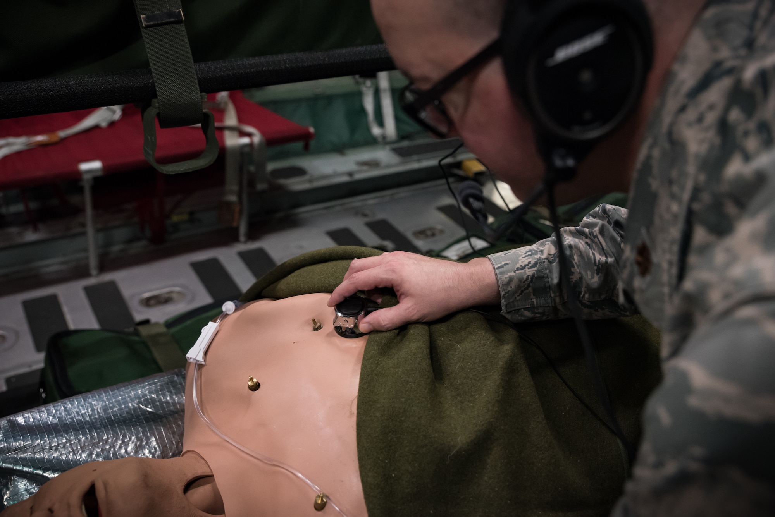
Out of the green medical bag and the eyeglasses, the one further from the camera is the green medical bag.
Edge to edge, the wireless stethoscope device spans 5 cm.
